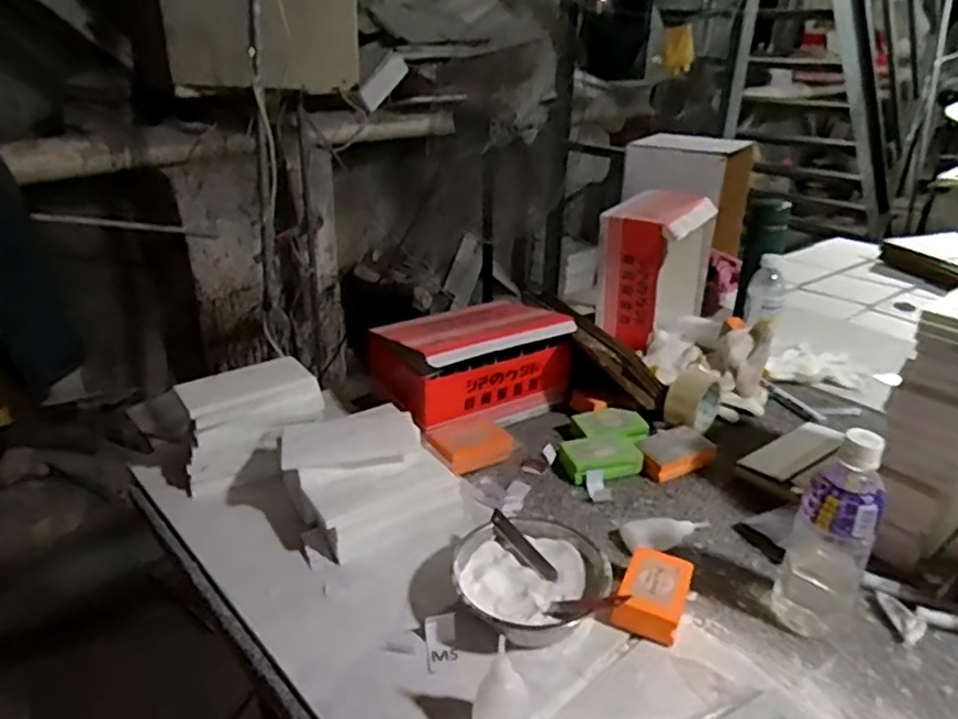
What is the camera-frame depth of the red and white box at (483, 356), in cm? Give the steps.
Edge pixels: (369, 373), (576, 329)
Actual span parallel to the image plane: about 31.3 cm
Apparent span = sqrt((576 - 369)^2 + (373 - 329)^2) = 212 px
Focal length: about 680 px
Depth = focal length * actual span / apparent span = 680 * 31.3 / 212 = 100.4 cm
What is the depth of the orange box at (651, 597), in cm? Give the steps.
Edge pixels: (664, 552), (638, 636)
Actual span parallel to the image plane: about 8.5 cm
Apparent span = sqrt((664 - 638)^2 + (636 - 552)^2) = 88 px
Depth = focal length * actual span / apparent span = 680 * 8.5 / 88 = 65.7 cm
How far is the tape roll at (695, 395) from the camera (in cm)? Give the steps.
Edge pixels: (698, 365), (682, 425)
Actual span parallel to the image plane: about 8.8 cm
Apparent span = sqrt((698 - 682)^2 + (425 - 365)^2) = 62 px
Depth = focal length * actual span / apparent span = 680 * 8.8 / 62 = 96.5 cm
